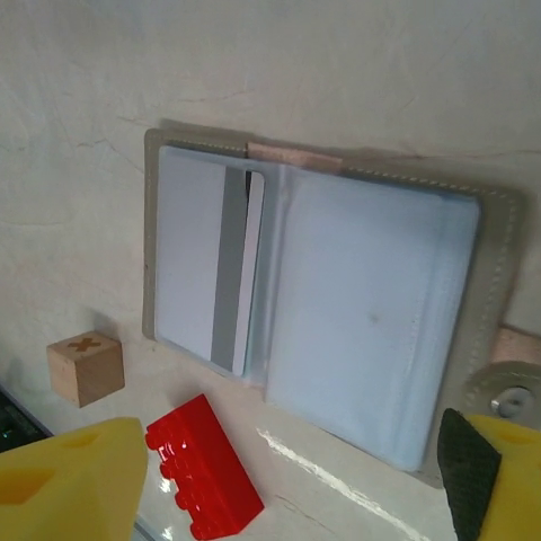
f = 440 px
(1) To reach the card holder at (383, 316) from the image centre, should the gripper move towards or away from the image's left edge?
Solution: away from
(2) Should a rope on the card holder at (383, 316) be pulled rightwards to centre it in the frame?
Solution: no
